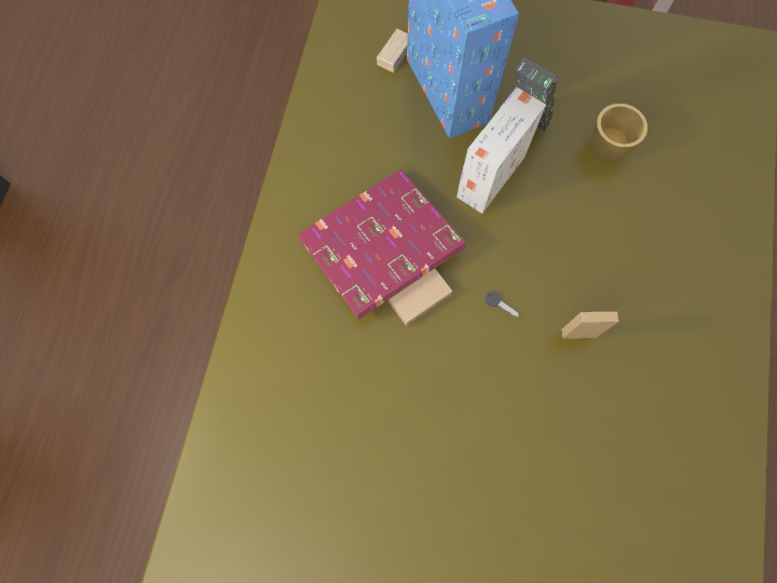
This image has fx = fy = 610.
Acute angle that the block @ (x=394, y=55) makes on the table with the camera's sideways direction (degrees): 60
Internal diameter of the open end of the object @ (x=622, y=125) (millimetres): 57
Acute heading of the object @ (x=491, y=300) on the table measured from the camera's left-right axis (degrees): 37
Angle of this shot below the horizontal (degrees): 73
